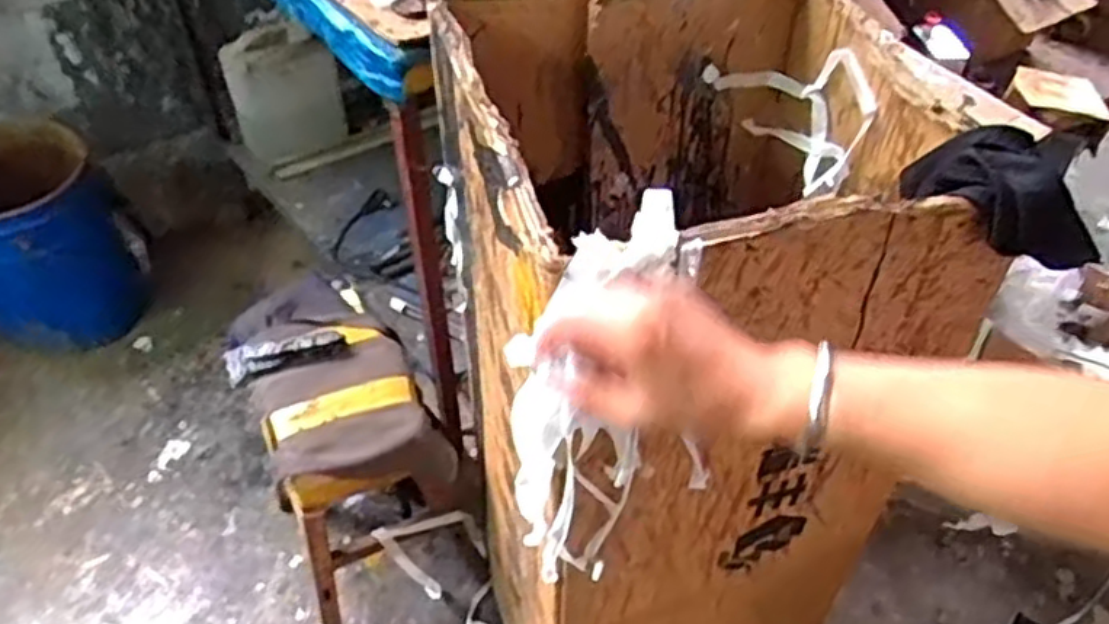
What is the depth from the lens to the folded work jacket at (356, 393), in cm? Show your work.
Edges: (328, 282), (427, 503)
Physical span parallel to the image plane: about 33.1 cm
Span in pixels = sqrt((427 - 328)^2 + (503 - 282)^2) = 242 px
Focal length: about 880 px
Depth = focal length * physical span / span in pixels = 880 * 33.1 / 242 = 120.4 cm
